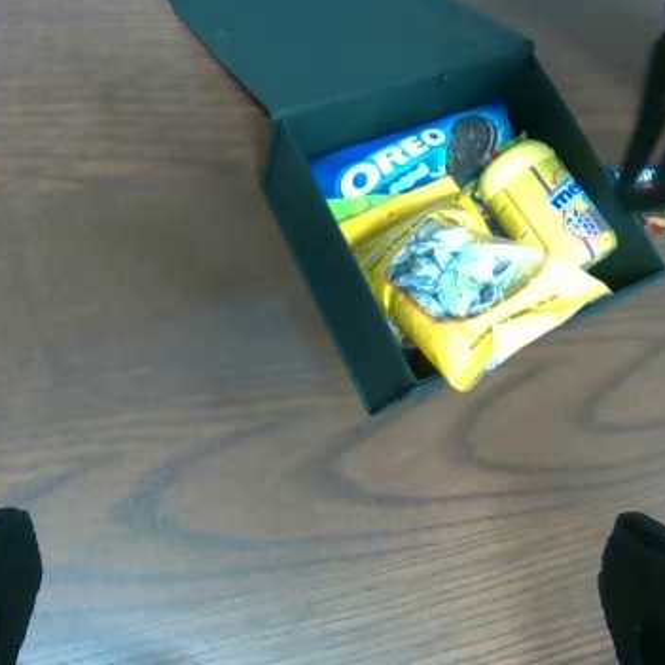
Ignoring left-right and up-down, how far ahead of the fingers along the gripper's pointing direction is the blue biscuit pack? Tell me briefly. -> About 36.9cm along the axis.
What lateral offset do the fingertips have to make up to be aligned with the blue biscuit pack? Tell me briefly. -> Something like 5.5cm right.
